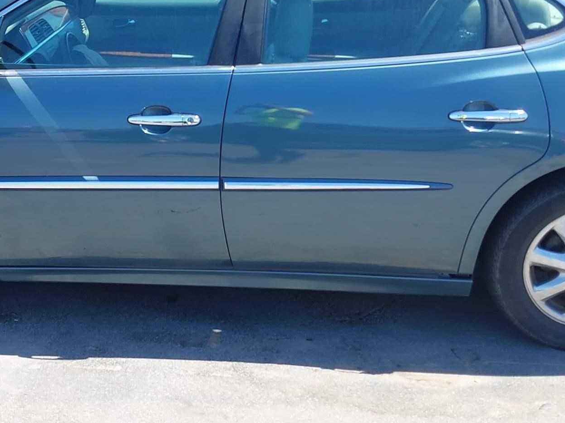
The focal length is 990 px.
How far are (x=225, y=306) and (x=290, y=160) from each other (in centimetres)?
94

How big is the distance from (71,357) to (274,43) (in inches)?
58.0

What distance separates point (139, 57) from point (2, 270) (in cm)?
102

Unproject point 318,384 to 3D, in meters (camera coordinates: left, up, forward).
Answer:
(-0.13, -0.65, 3.80)

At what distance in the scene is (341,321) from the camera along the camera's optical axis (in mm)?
4270

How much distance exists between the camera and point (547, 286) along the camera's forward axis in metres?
3.90

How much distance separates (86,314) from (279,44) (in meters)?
1.45

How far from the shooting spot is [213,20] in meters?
3.78

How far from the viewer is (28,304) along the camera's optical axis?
4.33 meters

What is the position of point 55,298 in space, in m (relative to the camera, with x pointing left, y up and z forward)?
(1.01, -0.39, 4.39)

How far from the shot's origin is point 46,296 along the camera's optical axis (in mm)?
4398

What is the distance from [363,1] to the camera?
3892mm

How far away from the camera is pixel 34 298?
4380 mm

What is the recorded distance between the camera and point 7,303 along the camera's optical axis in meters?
4.33

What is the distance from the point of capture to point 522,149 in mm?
3662

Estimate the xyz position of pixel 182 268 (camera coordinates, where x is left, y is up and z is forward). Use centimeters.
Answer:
(40, -23, 393)

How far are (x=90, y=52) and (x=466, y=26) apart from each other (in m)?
1.46

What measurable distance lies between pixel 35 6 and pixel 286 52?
3.30 feet
